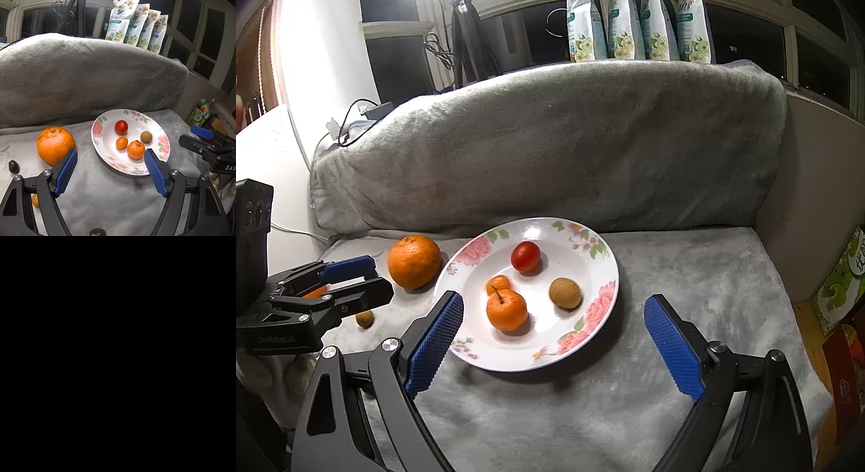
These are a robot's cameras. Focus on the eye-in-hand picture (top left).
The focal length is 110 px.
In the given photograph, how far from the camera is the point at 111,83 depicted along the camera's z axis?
23.5cm

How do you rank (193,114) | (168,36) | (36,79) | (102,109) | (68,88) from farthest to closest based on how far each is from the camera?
(168,36)
(193,114)
(102,109)
(68,88)
(36,79)

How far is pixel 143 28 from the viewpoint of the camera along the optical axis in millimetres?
348

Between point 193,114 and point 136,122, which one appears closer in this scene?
point 136,122

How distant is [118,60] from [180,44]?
62.58 inches

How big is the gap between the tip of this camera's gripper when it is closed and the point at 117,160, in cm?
7.9

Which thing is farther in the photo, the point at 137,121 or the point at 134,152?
the point at 137,121

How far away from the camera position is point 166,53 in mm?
1139

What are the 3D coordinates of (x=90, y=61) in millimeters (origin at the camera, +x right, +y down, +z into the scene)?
(-48, -103, 181)

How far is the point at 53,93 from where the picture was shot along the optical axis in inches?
7.07

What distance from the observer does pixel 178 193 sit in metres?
0.052

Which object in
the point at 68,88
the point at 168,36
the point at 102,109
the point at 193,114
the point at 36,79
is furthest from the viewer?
the point at 168,36

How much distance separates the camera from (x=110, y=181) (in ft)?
0.576

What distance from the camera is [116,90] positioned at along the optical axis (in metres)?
0.255

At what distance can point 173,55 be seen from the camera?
1235 millimetres

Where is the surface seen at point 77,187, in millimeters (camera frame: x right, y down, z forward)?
(-67, 117, 150)

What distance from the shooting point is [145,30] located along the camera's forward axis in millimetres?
352

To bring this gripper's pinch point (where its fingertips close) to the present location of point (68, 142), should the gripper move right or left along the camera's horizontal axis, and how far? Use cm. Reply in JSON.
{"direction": "left", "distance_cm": 7.2}

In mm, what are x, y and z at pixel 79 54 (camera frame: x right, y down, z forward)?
(-65, -112, 162)

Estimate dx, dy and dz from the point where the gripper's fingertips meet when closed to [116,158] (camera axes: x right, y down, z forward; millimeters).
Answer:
(7, 39, 72)

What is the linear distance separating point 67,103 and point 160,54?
1403 mm

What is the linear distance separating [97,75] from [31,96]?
0.447ft

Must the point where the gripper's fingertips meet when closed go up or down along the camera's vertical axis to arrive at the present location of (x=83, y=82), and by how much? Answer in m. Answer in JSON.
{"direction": "up", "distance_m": 0.107}

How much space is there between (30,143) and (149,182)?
0.843 ft

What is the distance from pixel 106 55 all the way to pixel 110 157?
0.630 ft

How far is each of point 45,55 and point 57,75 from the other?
0.044 m

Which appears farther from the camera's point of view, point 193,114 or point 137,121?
point 193,114
